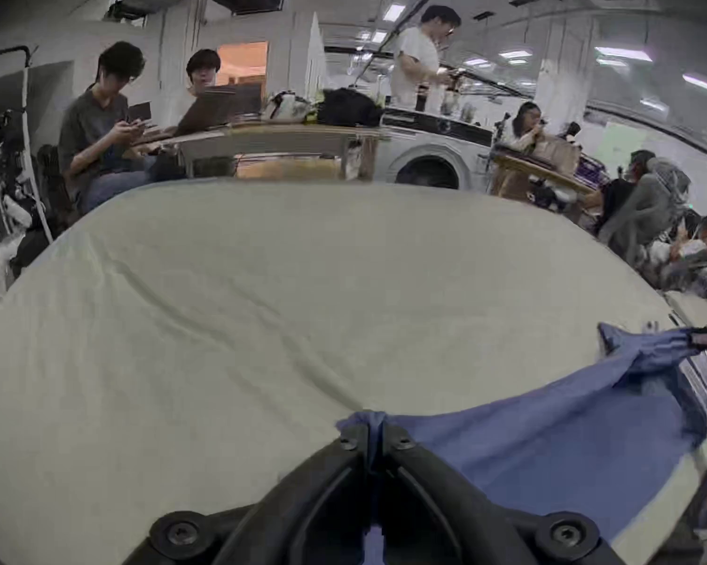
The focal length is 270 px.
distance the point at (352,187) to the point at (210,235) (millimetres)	506
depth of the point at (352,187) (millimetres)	849
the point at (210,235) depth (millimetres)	486
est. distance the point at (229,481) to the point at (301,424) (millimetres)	82
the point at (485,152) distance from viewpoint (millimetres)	1186
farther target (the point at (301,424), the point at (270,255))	point at (270,255)
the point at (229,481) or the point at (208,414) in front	point at (229,481)
